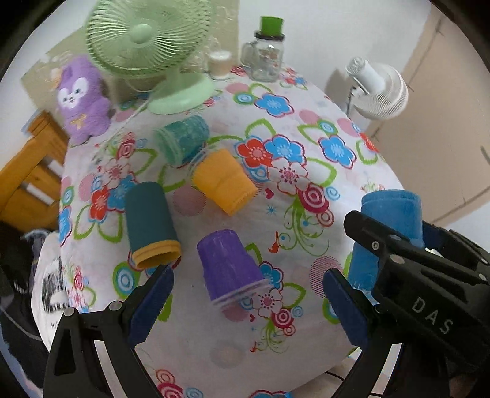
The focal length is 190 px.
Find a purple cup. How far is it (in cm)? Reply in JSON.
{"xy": [233, 277], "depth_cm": 17.8}
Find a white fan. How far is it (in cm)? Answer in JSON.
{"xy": [382, 98], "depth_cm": 48.4}
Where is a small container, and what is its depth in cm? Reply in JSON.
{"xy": [153, 242], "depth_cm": 19.6}
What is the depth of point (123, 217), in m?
0.263
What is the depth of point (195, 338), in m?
0.207
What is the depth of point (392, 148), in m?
0.996
